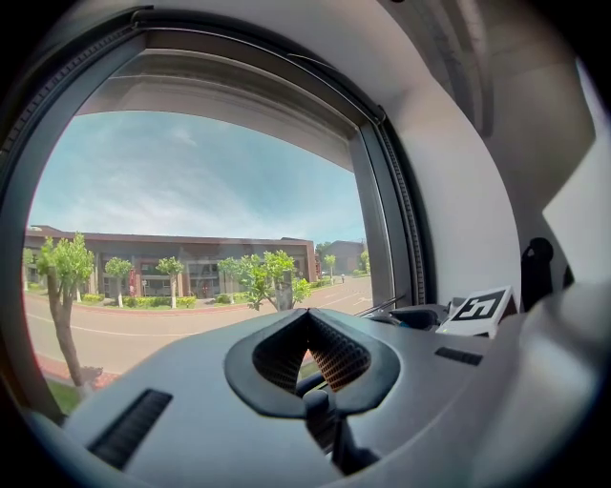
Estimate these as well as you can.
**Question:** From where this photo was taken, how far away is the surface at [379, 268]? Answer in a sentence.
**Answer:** Relative to the camera, the surface at [379, 268] sits at a depth of 441 mm.

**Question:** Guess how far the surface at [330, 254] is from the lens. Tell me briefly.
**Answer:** The surface at [330, 254] sits 423 mm from the camera.

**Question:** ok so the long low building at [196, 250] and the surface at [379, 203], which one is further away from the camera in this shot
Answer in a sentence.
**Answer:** In terms of distance to the camera, between the long low building at [196, 250] and the surface at [379, 203] the larger belongs to the surface at [379, 203].

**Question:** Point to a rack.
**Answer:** This photo doesn't show any rack.

